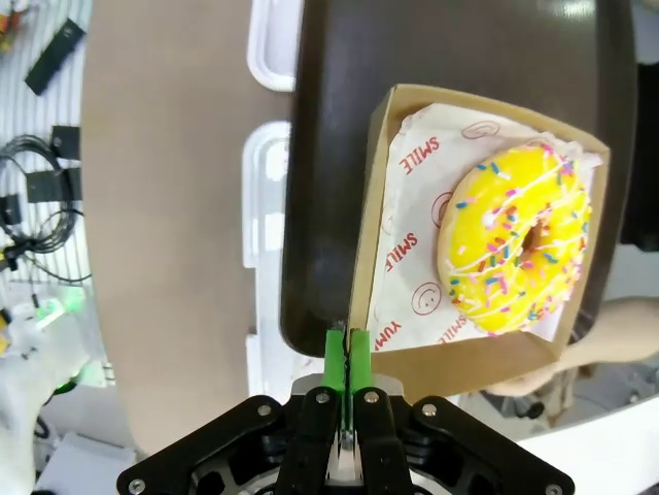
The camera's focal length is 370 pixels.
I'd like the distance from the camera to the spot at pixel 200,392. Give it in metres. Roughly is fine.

About 0.54m

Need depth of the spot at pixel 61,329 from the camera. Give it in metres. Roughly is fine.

About 0.58m

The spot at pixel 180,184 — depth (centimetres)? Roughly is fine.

About 45cm

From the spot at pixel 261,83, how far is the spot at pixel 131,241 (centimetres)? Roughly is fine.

About 27cm

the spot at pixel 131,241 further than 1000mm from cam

No

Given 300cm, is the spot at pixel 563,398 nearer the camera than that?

Yes

